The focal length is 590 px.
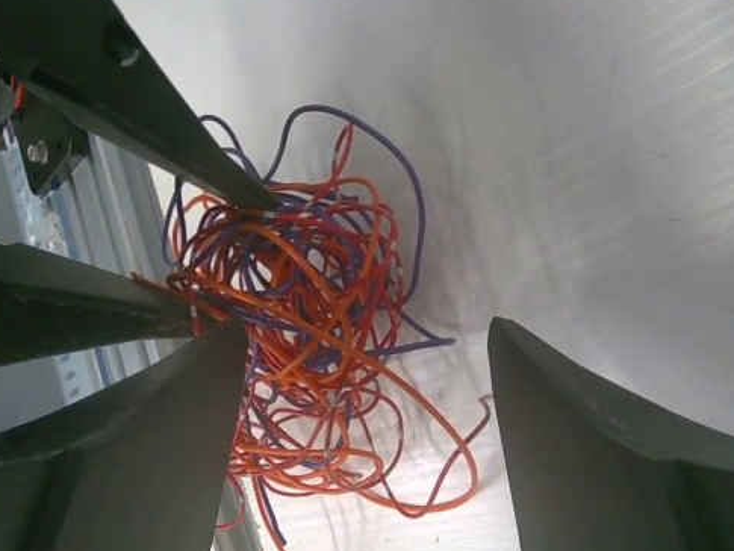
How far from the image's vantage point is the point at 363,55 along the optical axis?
0.200 metres

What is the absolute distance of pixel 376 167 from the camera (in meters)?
0.202

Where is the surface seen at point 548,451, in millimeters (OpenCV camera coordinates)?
(32, 31, 102)

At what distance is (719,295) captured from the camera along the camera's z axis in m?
0.140

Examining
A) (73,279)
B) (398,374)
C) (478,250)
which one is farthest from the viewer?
(398,374)

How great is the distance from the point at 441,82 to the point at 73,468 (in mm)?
153

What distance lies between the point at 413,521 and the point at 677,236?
0.432 ft

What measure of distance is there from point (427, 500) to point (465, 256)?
0.087 metres

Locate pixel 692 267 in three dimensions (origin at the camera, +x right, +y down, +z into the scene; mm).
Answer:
(80, -2, 143)

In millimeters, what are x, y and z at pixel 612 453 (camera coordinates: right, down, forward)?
(32, 23, 76)

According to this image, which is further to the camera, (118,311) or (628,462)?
(118,311)

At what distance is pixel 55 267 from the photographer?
114mm

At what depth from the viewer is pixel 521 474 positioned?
0.399ft

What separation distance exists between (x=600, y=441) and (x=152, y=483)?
6.6cm

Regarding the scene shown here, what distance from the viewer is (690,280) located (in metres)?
0.144

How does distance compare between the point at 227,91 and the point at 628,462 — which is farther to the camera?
the point at 227,91

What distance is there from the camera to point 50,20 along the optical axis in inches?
3.44

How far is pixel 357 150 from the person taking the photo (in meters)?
0.207

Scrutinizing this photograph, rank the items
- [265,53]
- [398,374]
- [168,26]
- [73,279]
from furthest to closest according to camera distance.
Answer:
[168,26]
[265,53]
[398,374]
[73,279]

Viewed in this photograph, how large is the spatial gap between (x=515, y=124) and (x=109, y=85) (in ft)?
0.361

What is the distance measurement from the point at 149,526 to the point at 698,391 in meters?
0.129

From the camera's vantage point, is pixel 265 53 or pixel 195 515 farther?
pixel 265 53

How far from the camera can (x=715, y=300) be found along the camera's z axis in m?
0.141
